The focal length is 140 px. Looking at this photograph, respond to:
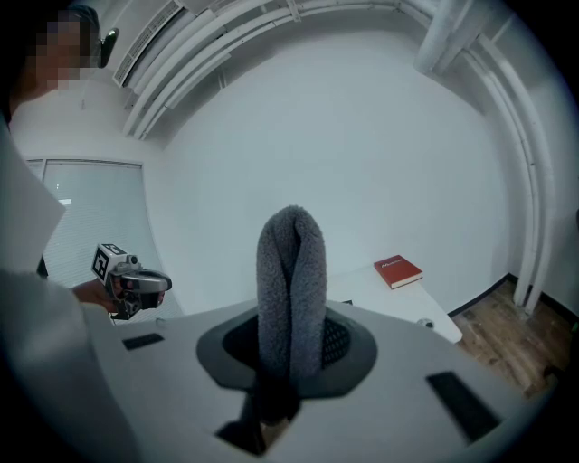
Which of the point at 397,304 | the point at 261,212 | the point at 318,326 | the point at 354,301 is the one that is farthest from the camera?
the point at 261,212

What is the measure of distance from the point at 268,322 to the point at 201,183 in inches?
49.33

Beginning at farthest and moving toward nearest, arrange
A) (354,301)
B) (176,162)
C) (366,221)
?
1. (176,162)
2. (366,221)
3. (354,301)

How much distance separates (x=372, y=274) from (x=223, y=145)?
1.367m

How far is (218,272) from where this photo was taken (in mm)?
975

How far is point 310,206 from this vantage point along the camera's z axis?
811mm

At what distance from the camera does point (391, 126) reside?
60.8 cm

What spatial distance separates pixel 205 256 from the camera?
1.011 m

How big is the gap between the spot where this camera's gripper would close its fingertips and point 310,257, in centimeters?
5.4

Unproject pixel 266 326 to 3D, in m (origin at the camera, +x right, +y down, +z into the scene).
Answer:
(-0.014, 0.058, 0.071)

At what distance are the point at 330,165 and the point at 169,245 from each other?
160.6 cm

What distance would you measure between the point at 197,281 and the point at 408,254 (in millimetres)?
1647

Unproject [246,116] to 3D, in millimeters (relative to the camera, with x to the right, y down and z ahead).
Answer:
(-333, -868, 839)

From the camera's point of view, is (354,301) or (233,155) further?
(233,155)

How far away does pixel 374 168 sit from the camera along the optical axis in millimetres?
685

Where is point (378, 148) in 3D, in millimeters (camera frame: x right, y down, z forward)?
(526, -482, 658)

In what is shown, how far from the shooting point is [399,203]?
2.186 feet

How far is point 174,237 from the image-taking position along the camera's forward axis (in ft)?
3.592

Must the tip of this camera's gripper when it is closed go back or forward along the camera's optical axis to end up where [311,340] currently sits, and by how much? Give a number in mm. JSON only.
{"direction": "back", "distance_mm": 40}

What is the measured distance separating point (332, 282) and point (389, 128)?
102.3 cm

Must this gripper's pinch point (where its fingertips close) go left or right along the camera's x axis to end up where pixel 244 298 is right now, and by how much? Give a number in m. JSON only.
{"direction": "left", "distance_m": 0.329}

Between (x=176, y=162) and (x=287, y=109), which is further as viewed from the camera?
(x=176, y=162)

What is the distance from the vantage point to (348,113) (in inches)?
26.38

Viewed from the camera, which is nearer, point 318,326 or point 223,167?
point 318,326

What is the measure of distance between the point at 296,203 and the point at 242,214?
0.375 meters

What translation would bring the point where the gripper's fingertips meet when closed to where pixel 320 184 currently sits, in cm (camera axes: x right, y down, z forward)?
(18.9, -32.5, 67.4)

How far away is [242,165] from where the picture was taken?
2.900 feet
